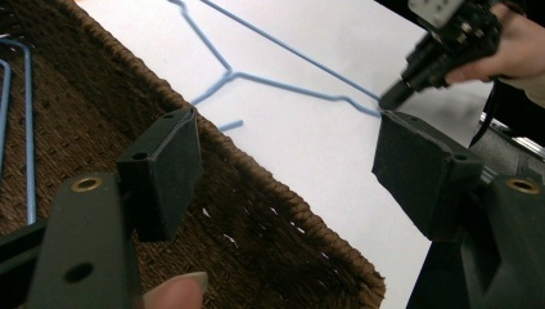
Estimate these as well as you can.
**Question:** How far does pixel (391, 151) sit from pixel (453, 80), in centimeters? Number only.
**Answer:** 27.3

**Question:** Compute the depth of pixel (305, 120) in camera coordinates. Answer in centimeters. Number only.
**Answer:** 32.9

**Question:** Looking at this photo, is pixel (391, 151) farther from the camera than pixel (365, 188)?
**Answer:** no

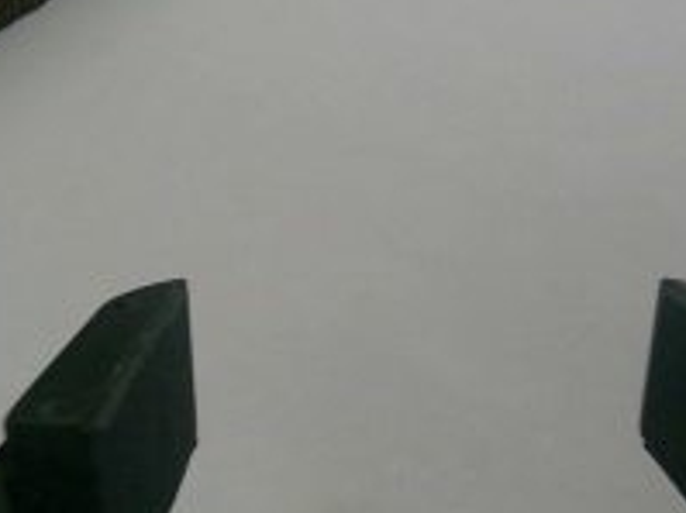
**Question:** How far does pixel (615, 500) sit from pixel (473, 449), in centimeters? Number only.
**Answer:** 3.6

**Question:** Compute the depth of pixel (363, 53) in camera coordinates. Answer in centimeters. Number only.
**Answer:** 30.1

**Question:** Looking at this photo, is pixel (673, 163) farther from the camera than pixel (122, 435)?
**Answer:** yes

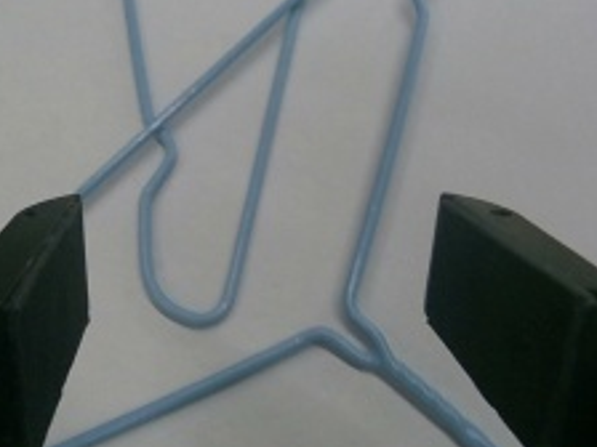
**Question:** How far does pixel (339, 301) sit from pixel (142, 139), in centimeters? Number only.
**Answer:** 10.0

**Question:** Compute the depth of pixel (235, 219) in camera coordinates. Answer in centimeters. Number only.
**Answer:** 20.8

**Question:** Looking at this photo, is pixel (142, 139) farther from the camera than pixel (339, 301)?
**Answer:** yes

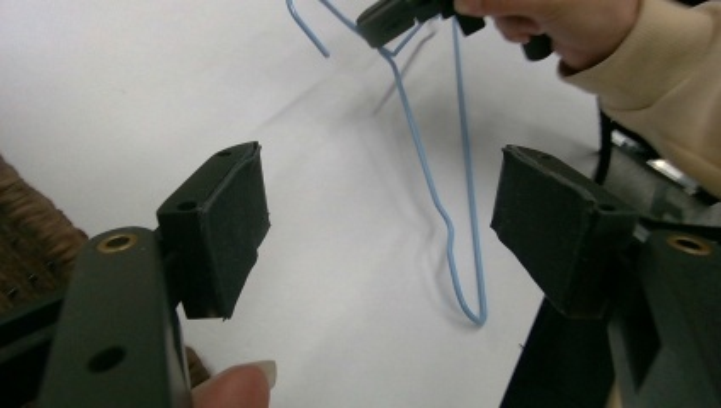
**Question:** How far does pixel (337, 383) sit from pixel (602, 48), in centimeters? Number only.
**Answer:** 28.0

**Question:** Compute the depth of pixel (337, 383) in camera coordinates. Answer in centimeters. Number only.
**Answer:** 21.6

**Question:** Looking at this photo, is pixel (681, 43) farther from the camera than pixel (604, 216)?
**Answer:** yes

